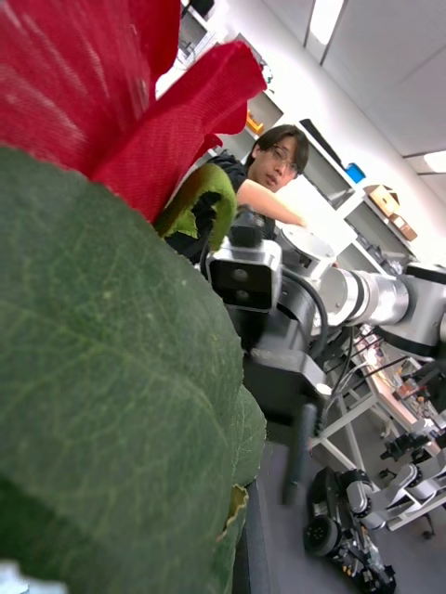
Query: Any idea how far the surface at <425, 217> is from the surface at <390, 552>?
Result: 422.5 centimetres
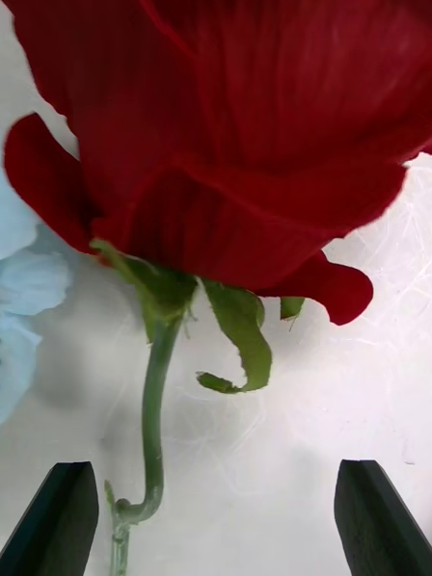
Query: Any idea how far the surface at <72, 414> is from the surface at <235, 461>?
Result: 5.8 centimetres
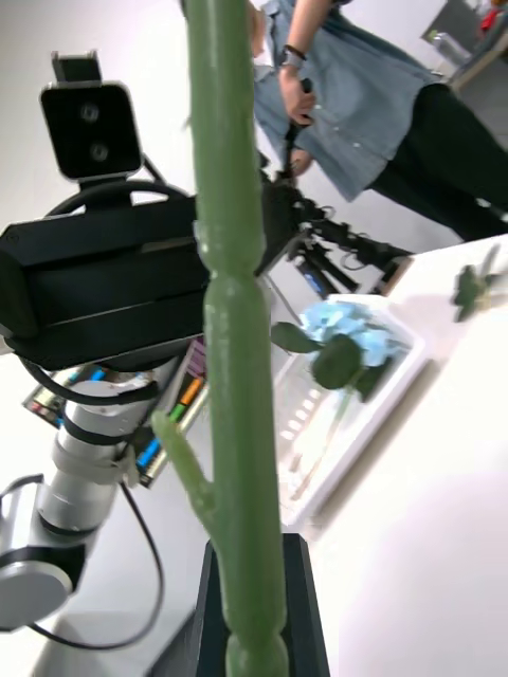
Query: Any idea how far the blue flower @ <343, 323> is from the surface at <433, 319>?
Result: 14.6 centimetres
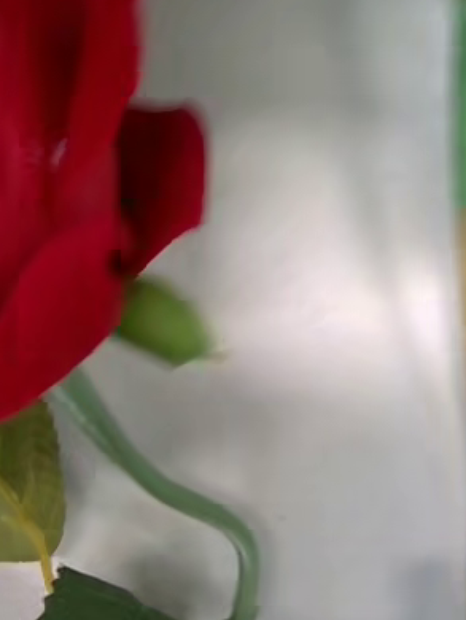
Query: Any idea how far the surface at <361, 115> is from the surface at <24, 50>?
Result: 8.3 centimetres
